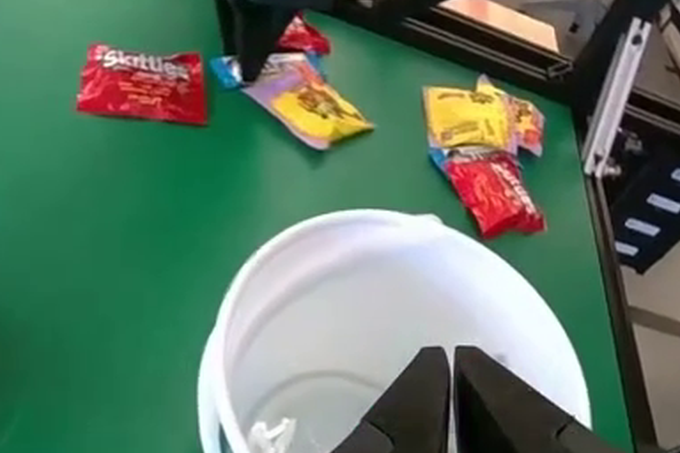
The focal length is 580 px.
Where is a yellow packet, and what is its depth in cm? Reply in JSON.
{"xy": [466, 117], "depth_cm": 50.3}
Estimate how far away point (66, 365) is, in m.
0.282
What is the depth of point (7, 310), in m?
0.287
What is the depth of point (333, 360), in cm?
31.0
